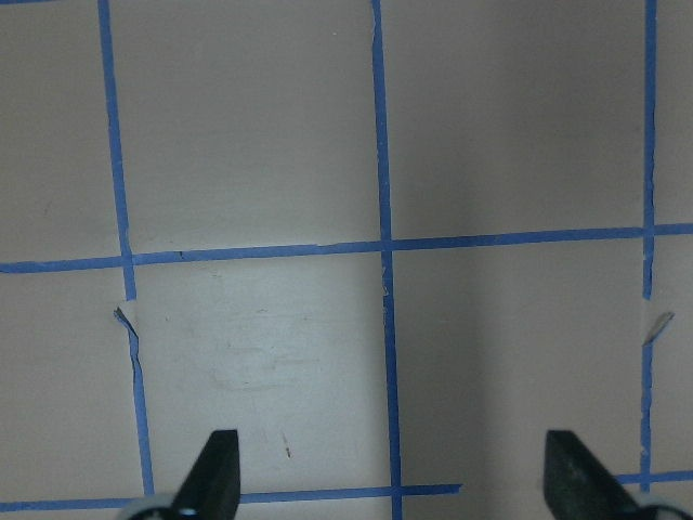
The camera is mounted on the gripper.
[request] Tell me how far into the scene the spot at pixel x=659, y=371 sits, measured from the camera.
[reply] From the viewpoint of this photo, the spot at pixel x=659, y=371 is 0.474 metres away.
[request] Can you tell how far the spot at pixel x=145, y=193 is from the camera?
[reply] In camera coordinates, the spot at pixel x=145, y=193 has a depth of 0.461 metres.
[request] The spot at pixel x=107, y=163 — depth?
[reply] From where the picture was taken, the spot at pixel x=107, y=163 is about 0.458 metres away.
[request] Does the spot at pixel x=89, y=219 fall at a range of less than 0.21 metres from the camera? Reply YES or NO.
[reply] NO.
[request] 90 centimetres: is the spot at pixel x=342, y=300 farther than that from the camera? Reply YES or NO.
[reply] NO.
